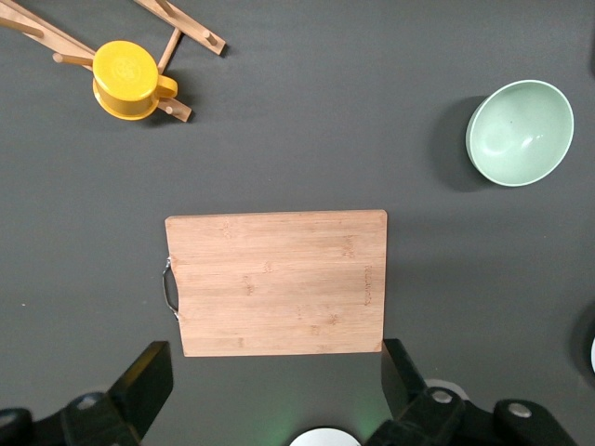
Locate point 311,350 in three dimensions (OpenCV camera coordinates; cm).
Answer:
(1.9, 20.5, 59.6)

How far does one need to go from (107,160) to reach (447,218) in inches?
20.27

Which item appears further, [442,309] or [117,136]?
[442,309]

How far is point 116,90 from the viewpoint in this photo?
394 millimetres

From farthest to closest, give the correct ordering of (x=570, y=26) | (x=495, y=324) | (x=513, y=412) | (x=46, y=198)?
(x=495, y=324)
(x=46, y=198)
(x=570, y=26)
(x=513, y=412)

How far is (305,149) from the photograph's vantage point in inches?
20.51

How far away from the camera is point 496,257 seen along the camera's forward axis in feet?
1.856

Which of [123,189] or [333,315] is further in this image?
[333,315]

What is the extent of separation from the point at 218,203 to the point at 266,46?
22.8 centimetres

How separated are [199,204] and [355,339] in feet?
1.084

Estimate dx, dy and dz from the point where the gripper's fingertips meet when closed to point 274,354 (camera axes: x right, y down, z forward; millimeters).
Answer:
(-32, 150, 435)

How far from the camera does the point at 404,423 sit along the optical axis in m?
0.089

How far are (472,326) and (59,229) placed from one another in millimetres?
679

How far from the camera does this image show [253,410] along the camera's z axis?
0.637 meters

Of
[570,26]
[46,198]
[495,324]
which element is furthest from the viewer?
[495,324]

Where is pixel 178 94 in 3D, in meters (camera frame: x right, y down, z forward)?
(-0.171, -0.186, 0.501)

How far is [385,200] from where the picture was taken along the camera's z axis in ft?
1.775

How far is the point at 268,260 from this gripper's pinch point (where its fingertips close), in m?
0.392

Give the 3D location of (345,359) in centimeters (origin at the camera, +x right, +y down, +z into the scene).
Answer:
(7.6, 22.5, 61.1)

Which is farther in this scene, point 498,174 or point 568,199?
point 568,199

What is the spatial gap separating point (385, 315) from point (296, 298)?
15.1cm

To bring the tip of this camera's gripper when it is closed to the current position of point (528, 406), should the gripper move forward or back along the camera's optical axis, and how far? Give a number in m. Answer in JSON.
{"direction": "back", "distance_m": 0.066}

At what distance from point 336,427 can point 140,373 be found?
623 mm

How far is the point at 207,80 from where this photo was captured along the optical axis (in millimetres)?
496

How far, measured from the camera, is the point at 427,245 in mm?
560

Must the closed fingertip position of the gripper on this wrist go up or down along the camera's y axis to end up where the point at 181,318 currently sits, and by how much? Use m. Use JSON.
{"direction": "down", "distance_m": 0.085}

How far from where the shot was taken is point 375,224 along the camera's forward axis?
0.537 m
